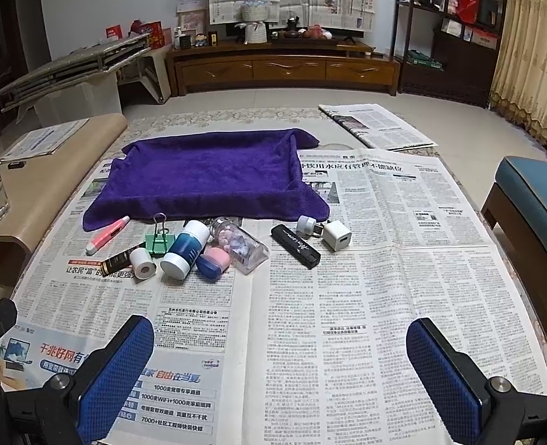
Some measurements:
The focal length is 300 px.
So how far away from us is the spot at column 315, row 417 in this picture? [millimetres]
231
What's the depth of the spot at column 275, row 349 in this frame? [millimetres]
287
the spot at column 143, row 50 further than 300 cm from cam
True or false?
False
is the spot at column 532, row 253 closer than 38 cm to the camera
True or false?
False
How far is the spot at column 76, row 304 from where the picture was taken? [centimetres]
32.3
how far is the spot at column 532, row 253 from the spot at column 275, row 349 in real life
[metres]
0.861
